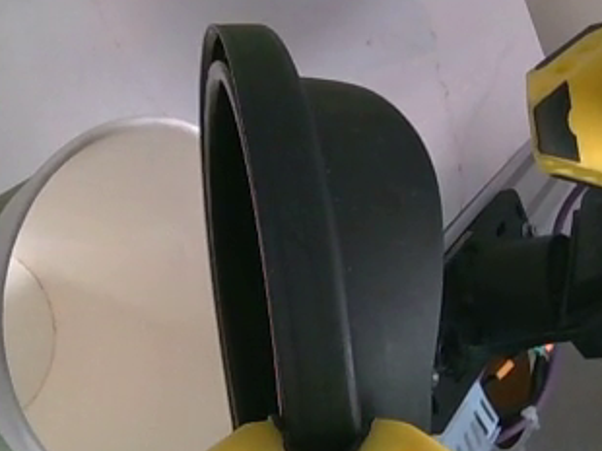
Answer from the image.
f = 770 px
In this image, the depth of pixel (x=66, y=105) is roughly 285 millimeters.
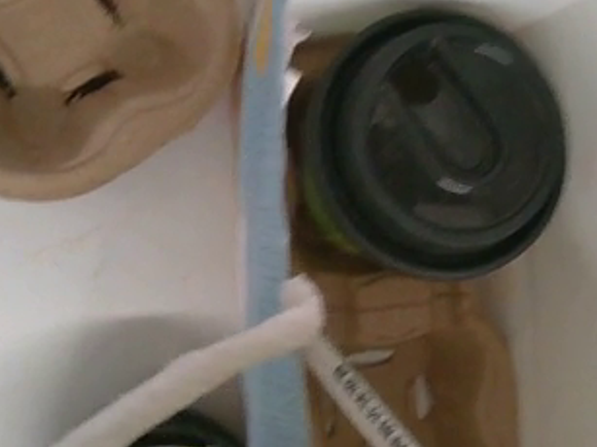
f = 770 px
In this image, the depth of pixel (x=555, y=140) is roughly 241 millimeters.
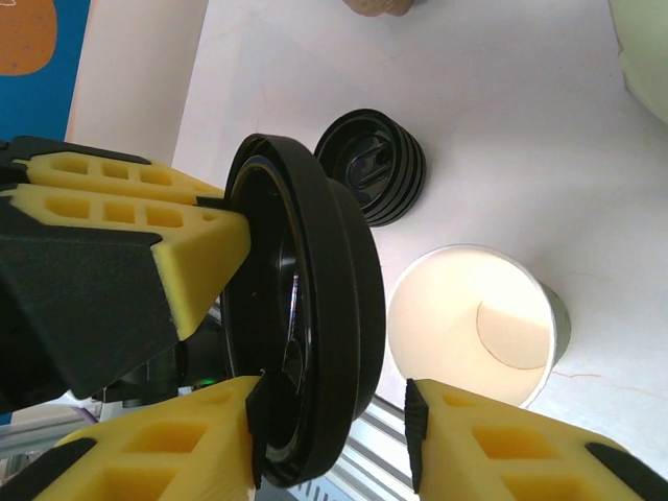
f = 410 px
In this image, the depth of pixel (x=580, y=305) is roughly 264 millimeters.
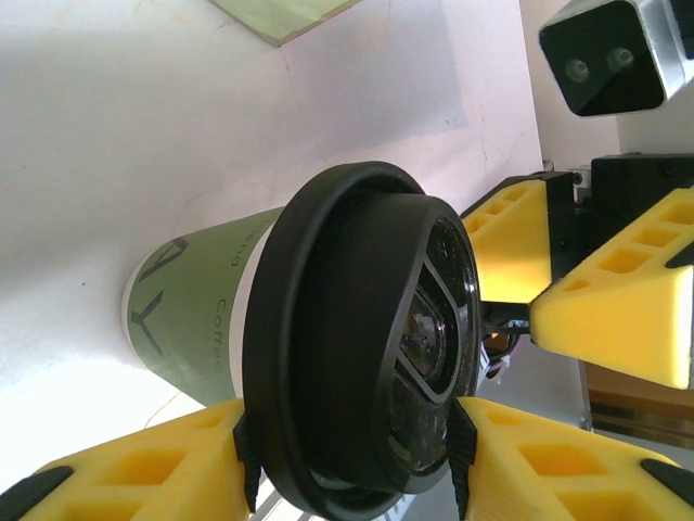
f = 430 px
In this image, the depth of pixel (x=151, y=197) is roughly 181 millimeters.
